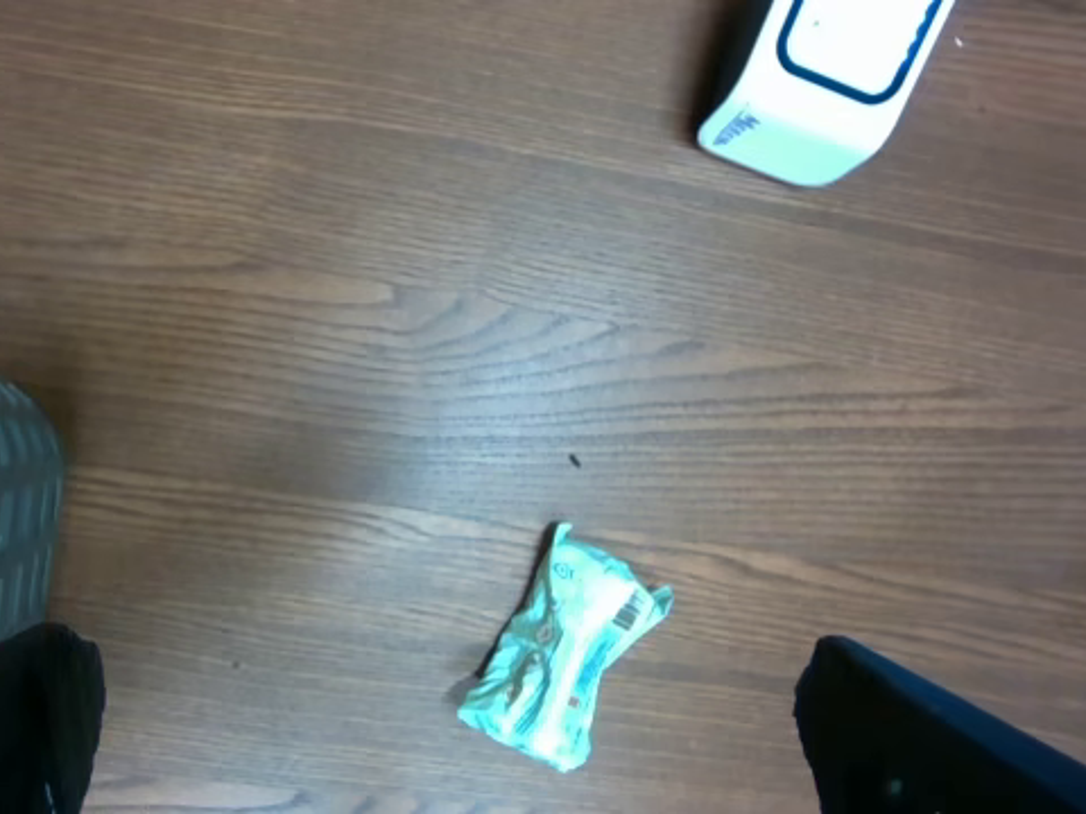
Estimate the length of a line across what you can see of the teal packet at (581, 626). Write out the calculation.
Actual size ≈ 11.2 cm
Opposite edges: (518, 746), (618, 559)
Size in pixels = √((618 - 518)² + (746 - 559)²) = 212 px
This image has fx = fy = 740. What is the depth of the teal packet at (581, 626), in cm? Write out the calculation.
Depth = focal length · actual size / size in pixels = 740 · 11.2 / 212 = 39.1 cm
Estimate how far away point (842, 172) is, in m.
0.413
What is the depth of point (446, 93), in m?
0.417
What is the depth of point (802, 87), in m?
0.374
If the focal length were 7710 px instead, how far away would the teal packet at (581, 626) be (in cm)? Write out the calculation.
Depth = focal length · actual size / size in pixels = 7710 · 11.2 / 212 = 407.3 cm
